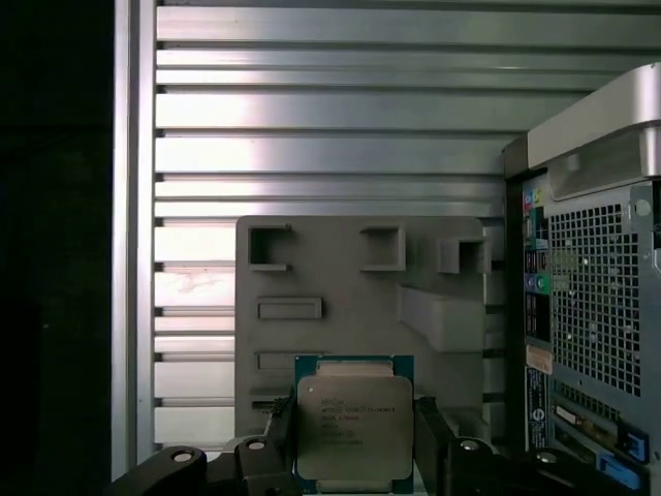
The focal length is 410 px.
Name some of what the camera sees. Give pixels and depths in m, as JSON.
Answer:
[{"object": "table", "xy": [310, 103], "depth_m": 0.368}, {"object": "computer case", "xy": [600, 299], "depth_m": 0.261}, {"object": "holder plate", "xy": [341, 279], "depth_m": 0.360}, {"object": "cpu", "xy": [354, 433], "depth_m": 0.149}]

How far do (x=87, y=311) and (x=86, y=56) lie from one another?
741 mm

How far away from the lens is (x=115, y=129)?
363 millimetres

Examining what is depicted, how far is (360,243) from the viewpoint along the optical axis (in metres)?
0.361

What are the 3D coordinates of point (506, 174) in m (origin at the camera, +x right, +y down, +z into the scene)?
(0.154, -0.067, 0.353)

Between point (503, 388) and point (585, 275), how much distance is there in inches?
5.62

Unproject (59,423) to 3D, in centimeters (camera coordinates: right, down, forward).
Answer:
(-77.0, 48.9, 115.9)

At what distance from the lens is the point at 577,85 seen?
1.230 feet

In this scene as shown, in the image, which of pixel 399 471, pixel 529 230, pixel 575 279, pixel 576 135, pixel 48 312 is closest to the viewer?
pixel 399 471

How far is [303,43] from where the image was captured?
0.370 m

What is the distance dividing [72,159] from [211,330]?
42.64 inches

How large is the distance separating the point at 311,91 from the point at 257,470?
0.336 meters

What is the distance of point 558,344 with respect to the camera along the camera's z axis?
0.303 meters

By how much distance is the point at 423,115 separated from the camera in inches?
14.59

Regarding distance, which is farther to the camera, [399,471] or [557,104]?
[557,104]

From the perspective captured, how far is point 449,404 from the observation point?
1.183ft

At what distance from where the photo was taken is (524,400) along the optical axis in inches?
13.84

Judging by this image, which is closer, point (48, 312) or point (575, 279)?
point (575, 279)
